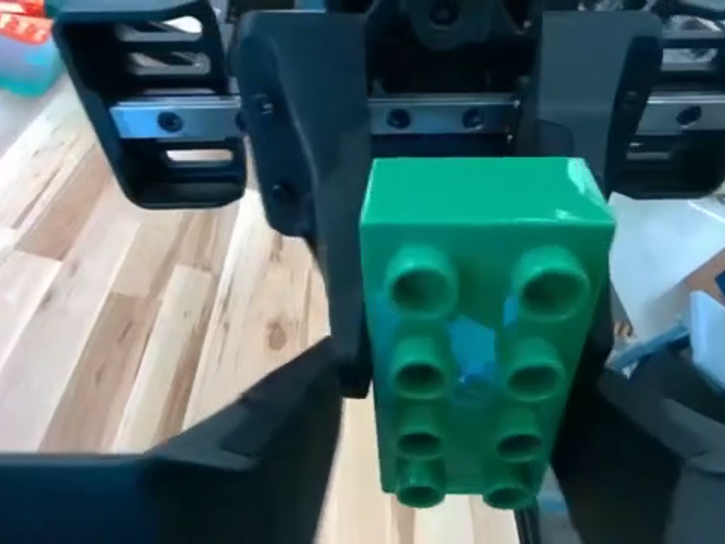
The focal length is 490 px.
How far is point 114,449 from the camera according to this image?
0.368m

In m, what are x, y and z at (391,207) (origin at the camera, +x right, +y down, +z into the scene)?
(0.004, -0.008, 0.065)

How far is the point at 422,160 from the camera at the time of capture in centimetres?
7.4

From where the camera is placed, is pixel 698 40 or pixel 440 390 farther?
pixel 698 40

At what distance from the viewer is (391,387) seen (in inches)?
2.90

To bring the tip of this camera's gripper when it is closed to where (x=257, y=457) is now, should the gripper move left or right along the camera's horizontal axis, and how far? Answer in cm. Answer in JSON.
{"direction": "left", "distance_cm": 3.1}

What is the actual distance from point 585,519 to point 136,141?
0.457ft

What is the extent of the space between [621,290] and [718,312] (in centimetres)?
158.2

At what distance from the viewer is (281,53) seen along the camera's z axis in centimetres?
10.6

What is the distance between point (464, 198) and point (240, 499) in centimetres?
4.5

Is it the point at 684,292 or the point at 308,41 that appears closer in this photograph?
the point at 308,41

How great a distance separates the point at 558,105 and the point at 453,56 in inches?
1.35

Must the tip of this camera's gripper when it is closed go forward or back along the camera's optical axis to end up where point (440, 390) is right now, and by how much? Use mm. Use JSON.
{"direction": "back", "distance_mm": 35}

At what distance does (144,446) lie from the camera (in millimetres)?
377

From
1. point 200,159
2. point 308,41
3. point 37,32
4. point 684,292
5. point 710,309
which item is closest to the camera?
point 308,41

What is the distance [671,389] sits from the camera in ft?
3.606

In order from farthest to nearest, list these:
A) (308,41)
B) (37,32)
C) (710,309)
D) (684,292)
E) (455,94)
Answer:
(684,292) → (710,309) → (37,32) → (455,94) → (308,41)

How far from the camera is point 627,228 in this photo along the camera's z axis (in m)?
3.004

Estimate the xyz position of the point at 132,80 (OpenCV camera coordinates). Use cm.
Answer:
(-5.9, -4.9, 13.1)

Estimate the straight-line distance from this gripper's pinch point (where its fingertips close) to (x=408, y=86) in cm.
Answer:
7.1

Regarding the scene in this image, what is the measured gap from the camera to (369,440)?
45.1 centimetres

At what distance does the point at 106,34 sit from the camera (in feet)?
0.398

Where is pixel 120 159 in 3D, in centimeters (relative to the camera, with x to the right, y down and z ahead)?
(-6.6, -3.1, 13.8)

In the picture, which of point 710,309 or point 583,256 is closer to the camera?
point 583,256

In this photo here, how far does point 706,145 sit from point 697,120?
1.1 cm

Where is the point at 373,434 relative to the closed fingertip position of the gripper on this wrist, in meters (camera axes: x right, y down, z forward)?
(-0.007, 0.132, 0.348)
